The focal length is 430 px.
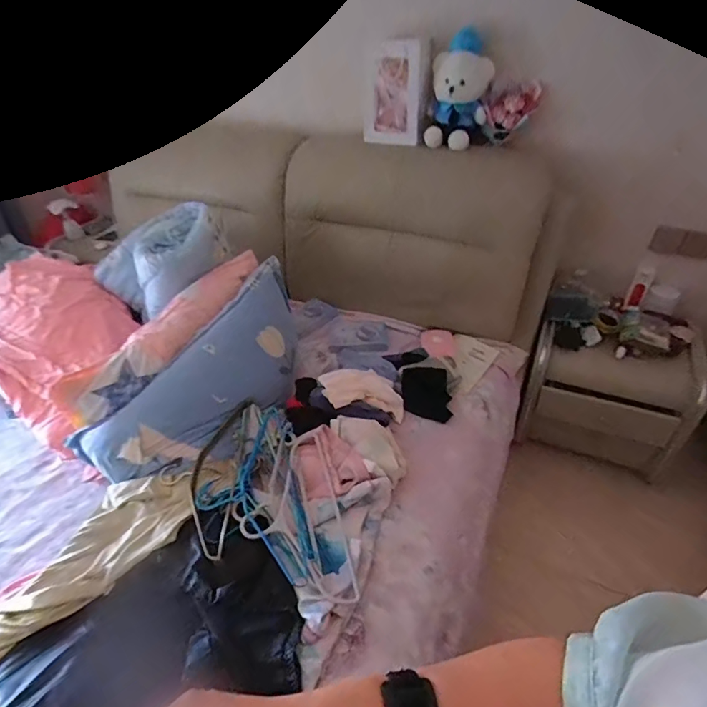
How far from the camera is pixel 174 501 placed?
99.6 cm

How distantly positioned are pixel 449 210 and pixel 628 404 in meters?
0.94

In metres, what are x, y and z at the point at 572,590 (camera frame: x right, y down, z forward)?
(0.717, 0.778, 1.422)

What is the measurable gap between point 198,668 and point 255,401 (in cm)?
60.8

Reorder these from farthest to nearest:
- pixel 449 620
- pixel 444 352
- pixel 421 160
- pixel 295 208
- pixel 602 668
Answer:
pixel 295 208 > pixel 421 160 > pixel 444 352 > pixel 449 620 > pixel 602 668

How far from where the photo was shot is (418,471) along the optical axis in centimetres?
125.3

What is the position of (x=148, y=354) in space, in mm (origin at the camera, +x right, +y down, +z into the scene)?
(-532, 3, 1125)

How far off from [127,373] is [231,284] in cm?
40.7

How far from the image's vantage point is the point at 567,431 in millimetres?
1660

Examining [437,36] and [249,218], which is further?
[249,218]

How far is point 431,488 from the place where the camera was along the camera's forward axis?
4.082 feet

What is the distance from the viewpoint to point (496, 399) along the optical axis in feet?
4.69

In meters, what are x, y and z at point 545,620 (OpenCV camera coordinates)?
(0.611, 0.851, 1.380)

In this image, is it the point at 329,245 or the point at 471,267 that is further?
the point at 329,245

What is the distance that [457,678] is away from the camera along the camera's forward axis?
12.12 inches

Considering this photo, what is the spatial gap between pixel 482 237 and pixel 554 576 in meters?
1.17

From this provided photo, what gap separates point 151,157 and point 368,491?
1.71m

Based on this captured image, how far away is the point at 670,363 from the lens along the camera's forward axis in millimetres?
1489

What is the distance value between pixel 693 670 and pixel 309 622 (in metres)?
0.73

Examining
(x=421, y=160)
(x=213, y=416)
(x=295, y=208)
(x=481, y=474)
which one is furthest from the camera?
(x=295, y=208)

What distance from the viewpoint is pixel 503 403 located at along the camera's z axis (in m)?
1.45

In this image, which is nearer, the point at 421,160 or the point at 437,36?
the point at 437,36

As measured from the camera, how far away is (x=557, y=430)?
1692 mm
